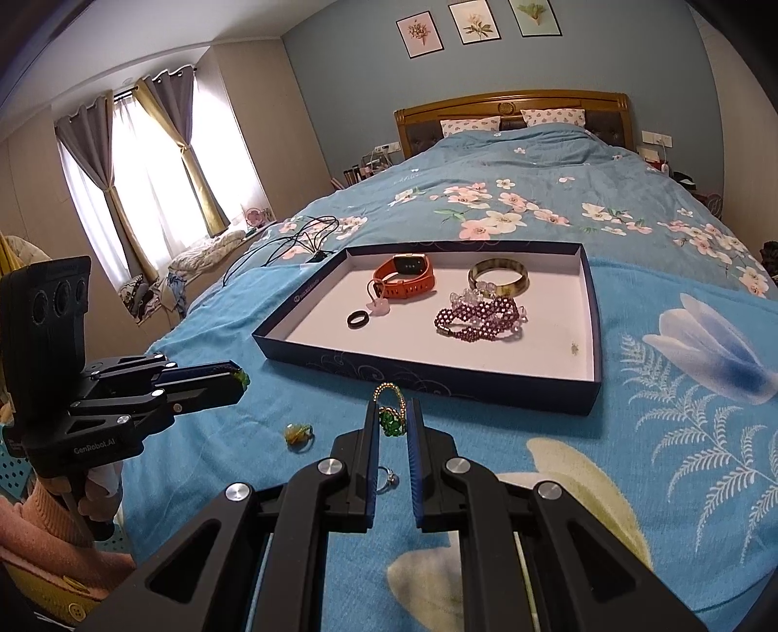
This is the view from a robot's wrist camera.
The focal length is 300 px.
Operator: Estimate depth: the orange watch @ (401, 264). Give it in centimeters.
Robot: 34.1
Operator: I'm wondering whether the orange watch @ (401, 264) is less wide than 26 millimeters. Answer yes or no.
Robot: No.
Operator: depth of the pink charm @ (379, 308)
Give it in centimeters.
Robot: 29.9
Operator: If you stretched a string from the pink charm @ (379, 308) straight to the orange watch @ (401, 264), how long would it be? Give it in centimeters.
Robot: 7.4
